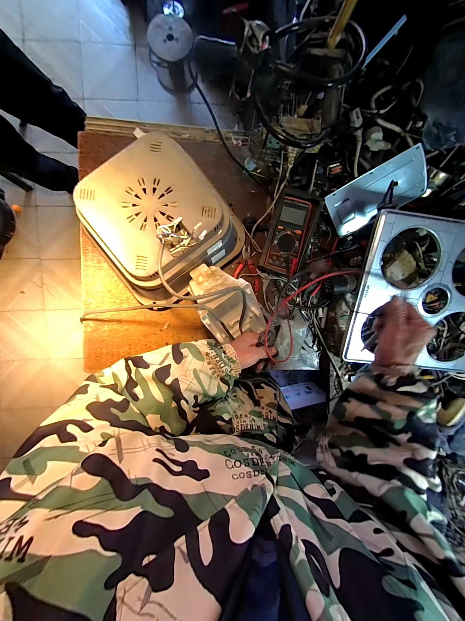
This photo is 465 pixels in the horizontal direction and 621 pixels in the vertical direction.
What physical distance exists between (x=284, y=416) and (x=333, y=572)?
0.942ft

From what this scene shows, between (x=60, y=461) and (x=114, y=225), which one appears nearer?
(x=60, y=461)

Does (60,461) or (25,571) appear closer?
(25,571)

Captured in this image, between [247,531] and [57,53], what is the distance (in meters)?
1.994

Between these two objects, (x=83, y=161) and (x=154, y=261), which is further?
(x=83, y=161)

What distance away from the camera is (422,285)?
1.634 ft

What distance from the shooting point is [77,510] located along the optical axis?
0.183 meters

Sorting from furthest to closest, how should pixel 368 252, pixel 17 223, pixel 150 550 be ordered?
pixel 17 223
pixel 368 252
pixel 150 550

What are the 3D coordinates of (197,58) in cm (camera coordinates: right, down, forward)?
(-18.7, -135.4, 117.8)

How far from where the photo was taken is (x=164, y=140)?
0.420 metres

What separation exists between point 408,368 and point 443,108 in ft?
1.878

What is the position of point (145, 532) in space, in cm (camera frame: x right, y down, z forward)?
(-7.1, 18.0, 17.7)

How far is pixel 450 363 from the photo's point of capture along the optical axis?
55.9cm

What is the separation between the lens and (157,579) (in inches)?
5.90

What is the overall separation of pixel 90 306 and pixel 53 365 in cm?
111.9

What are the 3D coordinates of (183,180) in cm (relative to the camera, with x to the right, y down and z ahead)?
(-9.4, -25.0, 42.3)

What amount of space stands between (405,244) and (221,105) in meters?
1.292

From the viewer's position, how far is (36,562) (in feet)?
0.509

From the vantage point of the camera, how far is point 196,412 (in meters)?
0.381

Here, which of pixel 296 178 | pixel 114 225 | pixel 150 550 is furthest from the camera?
pixel 296 178

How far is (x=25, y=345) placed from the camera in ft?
3.926

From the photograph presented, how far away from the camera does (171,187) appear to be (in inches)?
16.72

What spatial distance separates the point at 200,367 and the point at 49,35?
1.910 meters
